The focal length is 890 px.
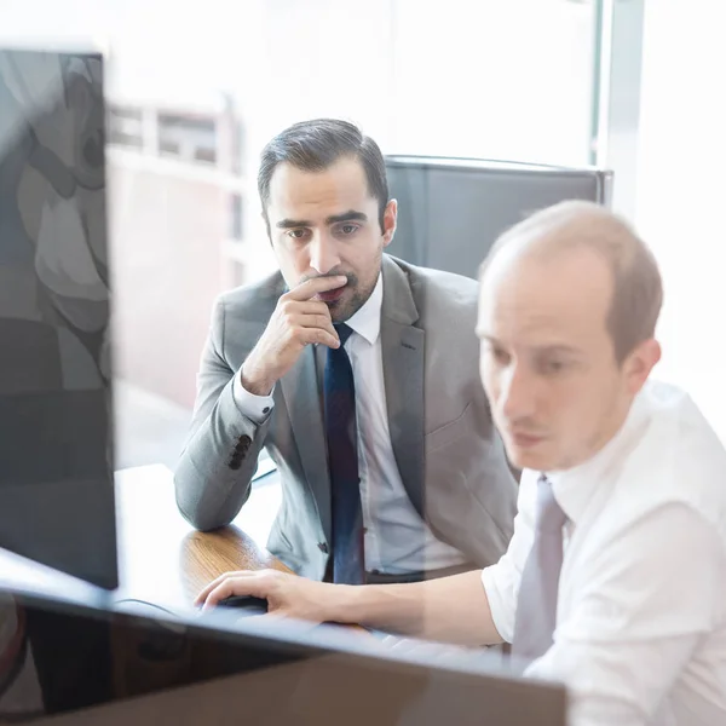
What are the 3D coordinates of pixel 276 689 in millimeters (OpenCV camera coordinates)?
(-63, 237, 646)

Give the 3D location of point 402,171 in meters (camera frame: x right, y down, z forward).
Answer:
(0.04, -0.18, 0.86)

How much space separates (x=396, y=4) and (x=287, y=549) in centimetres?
56

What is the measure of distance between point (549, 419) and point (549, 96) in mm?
325

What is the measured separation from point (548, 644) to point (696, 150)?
0.43 metres

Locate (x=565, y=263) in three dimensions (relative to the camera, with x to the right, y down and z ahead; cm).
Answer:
(15, -7, 66)

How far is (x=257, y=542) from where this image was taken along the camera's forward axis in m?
0.93

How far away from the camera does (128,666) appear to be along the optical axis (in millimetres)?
707

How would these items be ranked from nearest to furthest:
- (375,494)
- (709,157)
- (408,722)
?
(408,722) → (709,157) → (375,494)

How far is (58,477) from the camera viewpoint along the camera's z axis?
2.78 feet

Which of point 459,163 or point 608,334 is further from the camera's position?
point 459,163

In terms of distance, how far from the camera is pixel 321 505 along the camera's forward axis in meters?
0.91

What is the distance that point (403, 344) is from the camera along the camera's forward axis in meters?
0.88

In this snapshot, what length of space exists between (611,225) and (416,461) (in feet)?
1.04

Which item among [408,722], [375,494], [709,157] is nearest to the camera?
[408,722]

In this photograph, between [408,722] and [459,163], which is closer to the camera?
[408,722]

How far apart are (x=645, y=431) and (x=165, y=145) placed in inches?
21.5

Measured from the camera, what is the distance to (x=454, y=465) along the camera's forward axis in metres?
0.86

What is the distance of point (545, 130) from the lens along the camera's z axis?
837 mm

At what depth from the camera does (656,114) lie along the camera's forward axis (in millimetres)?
774

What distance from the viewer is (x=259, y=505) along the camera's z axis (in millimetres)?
925

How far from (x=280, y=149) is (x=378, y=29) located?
0.16 meters
